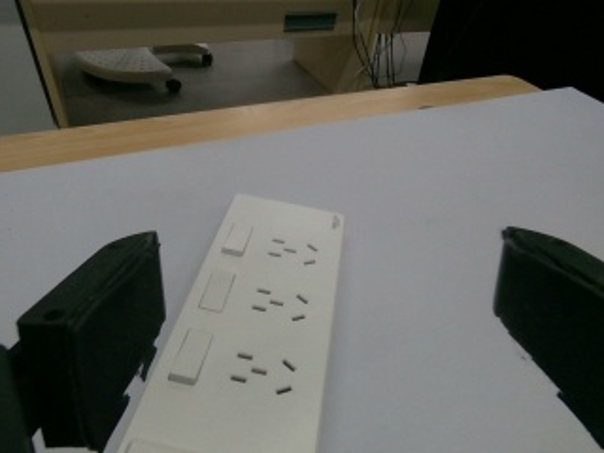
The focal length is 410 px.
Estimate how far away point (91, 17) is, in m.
1.193
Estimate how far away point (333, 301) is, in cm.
24.7
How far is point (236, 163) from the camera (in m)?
0.382
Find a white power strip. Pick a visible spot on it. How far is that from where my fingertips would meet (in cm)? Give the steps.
Where the fingertips would meet: pixel (322, 254), depth ≈ 11.4 cm
White power strip: pixel (233, 397), depth ≈ 19.7 cm
Ahead = object depth − fingertip depth = 19.7 − 11.4 = 8.3 cm
Right of the fingertips ≈ -3.6 cm
Down from the fingertips ≈ 7.5 cm
Straight-line distance = √(ahead² + right² + down²) = √(8.3² + (-3.6)² + 7.5²) = 11.8 cm
